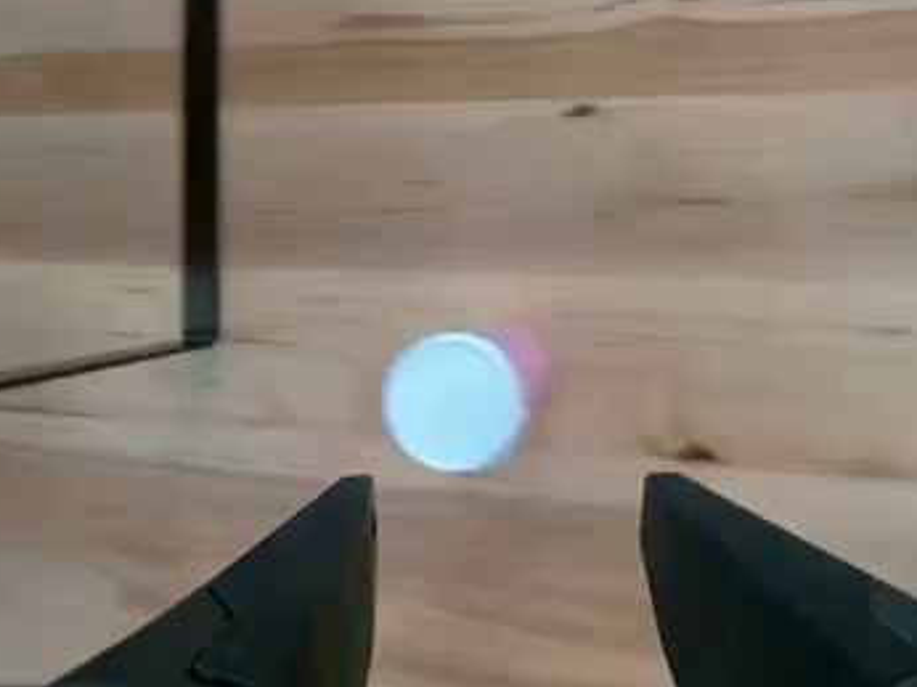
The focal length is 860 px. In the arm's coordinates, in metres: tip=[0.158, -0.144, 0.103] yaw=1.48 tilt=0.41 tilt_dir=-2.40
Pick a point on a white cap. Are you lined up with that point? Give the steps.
White cap: at (457, 412)
Spot straight below the gripper: (625, 397)
Offset right in the image ≈ -0.025 m
Offset up in the image ≈ 0.004 m
Image right, in the arm's axes = (cos(yaw), sin(yaw)) = (cos(1.48), sin(1.48)) = (0.091, 0.996)
Image up, in the arm's axes = (-sin(yaw), cos(yaw)) = (-0.996, 0.091)
Move = offset right * image right + offset up * image up = -0.025 * (0.091, 0.996) + 0.004 * (-0.996, 0.091) = (-0.006, -0.025) m
Goal = tip + move = (0.158, -0.144) + (-0.006, -0.025) = (0.152, -0.169) m
Length of the move = sqrt((-0.006)^2 + (-0.025)^2) = 0.026 m
Lined up (within 0.02 m)? 0.026 >= 0.02, so no
